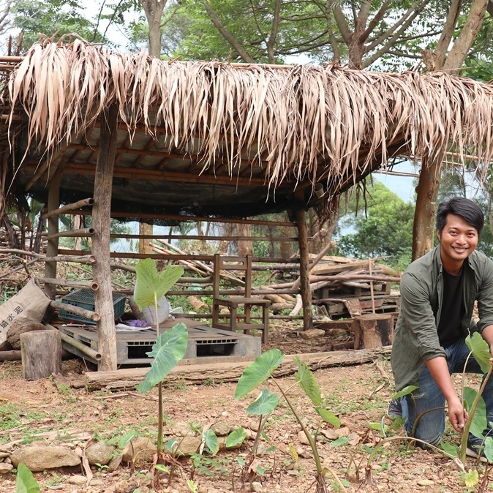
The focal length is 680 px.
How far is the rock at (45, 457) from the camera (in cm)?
297.5
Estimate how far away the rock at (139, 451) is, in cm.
307.8
